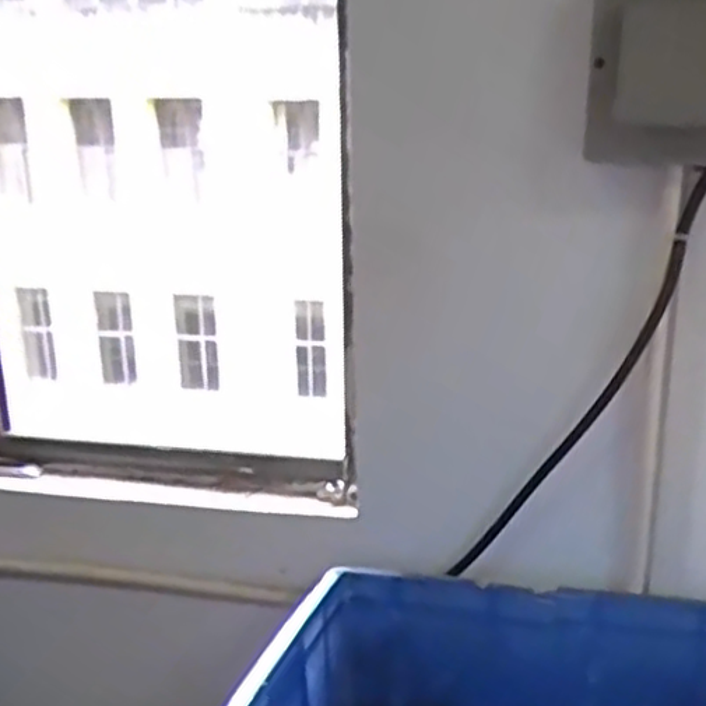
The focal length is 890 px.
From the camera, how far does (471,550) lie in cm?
104.1

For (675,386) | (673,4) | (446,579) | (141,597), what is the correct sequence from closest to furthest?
(673,4)
(675,386)
(446,579)
(141,597)

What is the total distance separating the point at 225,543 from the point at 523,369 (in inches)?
21.99

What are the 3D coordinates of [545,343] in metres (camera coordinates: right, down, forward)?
(0.226, -0.011, 1.025)

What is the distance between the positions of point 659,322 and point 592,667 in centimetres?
42.2

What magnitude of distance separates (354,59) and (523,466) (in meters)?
0.498

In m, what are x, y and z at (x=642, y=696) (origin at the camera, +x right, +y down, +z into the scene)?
(0.347, 0.412, 0.994)

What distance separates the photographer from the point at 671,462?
3.233ft

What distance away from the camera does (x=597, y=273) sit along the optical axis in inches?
38.07

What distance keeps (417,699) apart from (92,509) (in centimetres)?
54.3

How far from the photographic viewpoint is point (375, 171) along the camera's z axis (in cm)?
107.9

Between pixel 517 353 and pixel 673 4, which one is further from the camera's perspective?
pixel 517 353

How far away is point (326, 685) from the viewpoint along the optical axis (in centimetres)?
104.3

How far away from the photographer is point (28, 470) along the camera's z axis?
1.268 meters

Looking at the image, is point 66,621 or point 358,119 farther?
point 66,621

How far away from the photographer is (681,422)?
38.29 inches

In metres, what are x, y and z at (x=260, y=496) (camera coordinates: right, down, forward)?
(-0.124, 0.198, 1.220)

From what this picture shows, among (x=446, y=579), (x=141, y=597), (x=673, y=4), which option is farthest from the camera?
(x=141, y=597)

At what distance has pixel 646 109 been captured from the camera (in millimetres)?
850

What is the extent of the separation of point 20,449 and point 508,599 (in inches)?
27.58

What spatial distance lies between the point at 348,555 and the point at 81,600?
1.820ft

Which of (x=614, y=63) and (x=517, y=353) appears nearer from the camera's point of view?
(x=614, y=63)

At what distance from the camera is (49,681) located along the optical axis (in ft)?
4.906
